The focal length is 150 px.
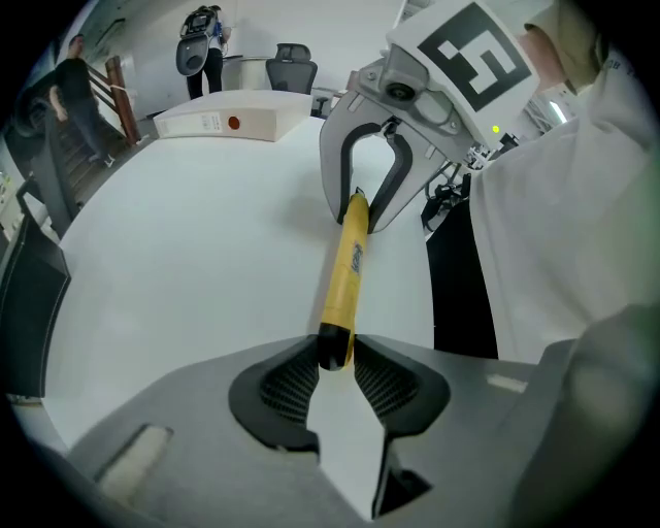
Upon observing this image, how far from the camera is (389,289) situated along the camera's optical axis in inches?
5.38

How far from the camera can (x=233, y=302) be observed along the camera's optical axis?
0.337 feet

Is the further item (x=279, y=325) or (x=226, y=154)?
(x=226, y=154)

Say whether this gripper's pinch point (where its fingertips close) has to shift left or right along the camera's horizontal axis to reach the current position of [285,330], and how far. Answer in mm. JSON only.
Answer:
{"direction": "left", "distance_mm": 42}

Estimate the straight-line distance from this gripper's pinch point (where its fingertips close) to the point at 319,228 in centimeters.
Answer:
9.8

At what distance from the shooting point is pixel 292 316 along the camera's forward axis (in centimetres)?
10.9

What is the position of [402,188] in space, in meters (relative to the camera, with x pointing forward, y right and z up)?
(0.118, 0.059, 0.060)

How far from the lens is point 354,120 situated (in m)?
0.094

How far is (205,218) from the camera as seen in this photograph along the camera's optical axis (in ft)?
0.431

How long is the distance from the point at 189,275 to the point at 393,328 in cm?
17.7

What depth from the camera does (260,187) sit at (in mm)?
166

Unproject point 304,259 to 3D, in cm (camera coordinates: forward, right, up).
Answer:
(13.4, -2.4, 0.0)

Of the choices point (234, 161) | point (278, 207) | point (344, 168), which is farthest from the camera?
point (234, 161)

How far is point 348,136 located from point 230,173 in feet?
0.533

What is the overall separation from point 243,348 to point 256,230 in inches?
4.00

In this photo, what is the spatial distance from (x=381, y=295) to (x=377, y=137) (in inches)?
16.70

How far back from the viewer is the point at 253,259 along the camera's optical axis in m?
0.124

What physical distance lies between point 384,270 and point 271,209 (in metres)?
0.130

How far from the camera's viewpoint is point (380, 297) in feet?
0.430

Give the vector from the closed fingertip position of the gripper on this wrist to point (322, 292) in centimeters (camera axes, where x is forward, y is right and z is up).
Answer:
(1.3, -1.6, 2.6)

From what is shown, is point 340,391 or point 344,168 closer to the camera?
point 340,391

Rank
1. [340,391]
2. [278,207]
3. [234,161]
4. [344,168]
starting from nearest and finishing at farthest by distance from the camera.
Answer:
[340,391] < [344,168] < [278,207] < [234,161]

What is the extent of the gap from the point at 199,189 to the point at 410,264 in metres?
0.265

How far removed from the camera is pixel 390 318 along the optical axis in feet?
0.402

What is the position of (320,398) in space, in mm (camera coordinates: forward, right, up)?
(86, -9, -97)

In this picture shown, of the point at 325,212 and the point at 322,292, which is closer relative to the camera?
the point at 322,292

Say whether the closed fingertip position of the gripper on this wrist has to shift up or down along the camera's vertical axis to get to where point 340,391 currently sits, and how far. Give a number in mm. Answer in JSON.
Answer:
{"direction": "down", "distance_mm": 41}
